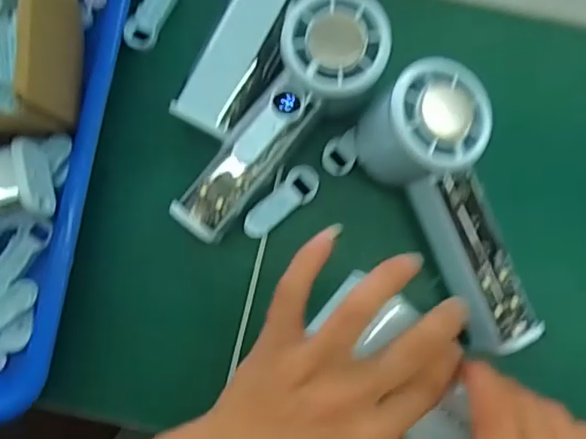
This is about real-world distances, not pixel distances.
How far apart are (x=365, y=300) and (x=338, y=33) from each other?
0.139 meters

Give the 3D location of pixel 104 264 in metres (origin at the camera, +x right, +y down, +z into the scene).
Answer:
(-0.104, 0.025, 0.320)

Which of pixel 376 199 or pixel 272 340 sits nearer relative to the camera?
pixel 272 340

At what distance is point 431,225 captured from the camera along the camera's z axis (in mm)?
310

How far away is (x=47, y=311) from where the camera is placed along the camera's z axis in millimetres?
309

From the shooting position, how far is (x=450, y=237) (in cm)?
30.1

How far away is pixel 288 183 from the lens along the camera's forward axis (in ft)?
1.114

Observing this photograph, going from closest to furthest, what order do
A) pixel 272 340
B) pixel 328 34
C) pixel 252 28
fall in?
pixel 272 340
pixel 328 34
pixel 252 28

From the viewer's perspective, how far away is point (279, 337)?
257mm

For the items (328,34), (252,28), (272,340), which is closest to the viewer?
(272,340)

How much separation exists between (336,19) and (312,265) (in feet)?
0.426

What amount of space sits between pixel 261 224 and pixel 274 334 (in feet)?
0.302

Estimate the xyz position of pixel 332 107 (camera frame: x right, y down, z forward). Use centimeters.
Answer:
(2.4, -6.8, 34.3)

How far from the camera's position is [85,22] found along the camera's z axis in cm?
34.4

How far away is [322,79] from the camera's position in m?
0.295

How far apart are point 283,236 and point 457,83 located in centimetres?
13.3

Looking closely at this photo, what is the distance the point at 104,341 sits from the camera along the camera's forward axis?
323mm

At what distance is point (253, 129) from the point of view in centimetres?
30.0

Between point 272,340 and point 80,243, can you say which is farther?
point 80,243

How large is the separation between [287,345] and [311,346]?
11 mm

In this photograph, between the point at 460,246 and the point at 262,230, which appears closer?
the point at 460,246

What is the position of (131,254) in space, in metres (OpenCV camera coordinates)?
(-0.092, 0.020, 0.328)

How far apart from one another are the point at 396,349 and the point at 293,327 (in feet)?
0.156
